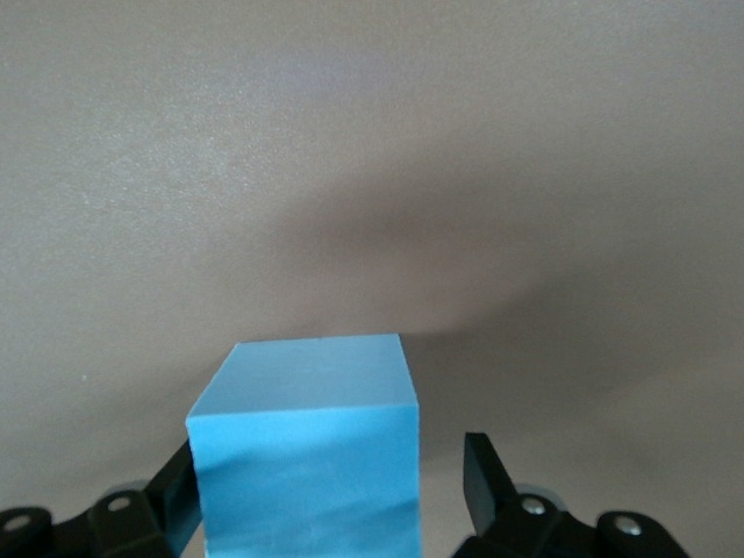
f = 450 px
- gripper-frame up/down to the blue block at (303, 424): Up: 1.0 in.
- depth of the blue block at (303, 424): 4.7 in.
